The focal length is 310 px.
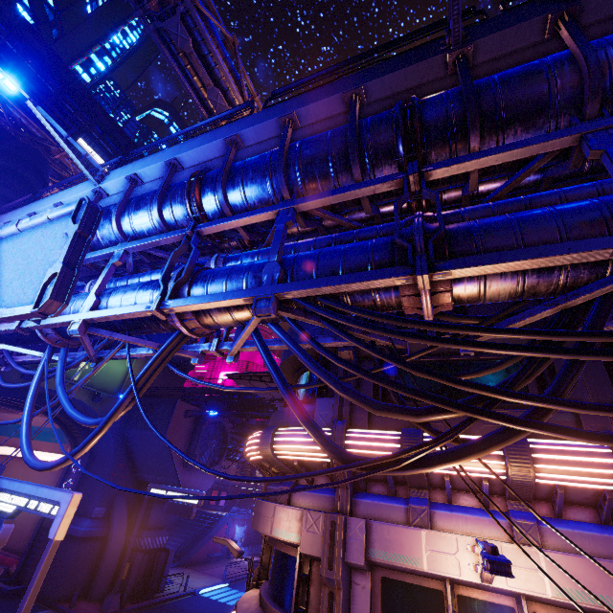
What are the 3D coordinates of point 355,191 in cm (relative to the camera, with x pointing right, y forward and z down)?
(92, 575, -216)

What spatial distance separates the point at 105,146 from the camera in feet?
138

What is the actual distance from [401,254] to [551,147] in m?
2.75

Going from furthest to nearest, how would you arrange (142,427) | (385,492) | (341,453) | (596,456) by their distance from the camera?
1. (142,427)
2. (385,492)
3. (596,456)
4. (341,453)

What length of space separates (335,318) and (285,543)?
585 centimetres

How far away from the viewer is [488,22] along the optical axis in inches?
219

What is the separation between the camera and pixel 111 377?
24.7m

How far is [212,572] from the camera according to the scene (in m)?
31.7

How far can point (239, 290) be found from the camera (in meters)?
5.46

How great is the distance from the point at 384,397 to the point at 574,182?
22.9ft

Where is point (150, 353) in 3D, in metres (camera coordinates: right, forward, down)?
(-4.31, 8.48, 1.31)

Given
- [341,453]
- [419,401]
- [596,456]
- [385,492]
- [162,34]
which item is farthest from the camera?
[162,34]

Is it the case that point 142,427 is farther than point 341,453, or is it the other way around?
point 142,427

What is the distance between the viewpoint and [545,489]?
5.65m

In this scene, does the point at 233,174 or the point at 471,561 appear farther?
the point at 233,174

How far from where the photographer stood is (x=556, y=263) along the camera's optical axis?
3732 millimetres

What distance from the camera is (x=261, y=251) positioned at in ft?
24.5

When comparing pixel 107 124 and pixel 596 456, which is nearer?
pixel 596 456

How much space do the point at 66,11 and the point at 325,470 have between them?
100 m

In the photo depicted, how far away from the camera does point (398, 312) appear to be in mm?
6230

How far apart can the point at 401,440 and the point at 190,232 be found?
21.6ft

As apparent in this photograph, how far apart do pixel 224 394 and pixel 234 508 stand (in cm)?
1597

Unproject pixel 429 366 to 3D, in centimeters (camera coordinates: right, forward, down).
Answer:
(334, 833, 163)
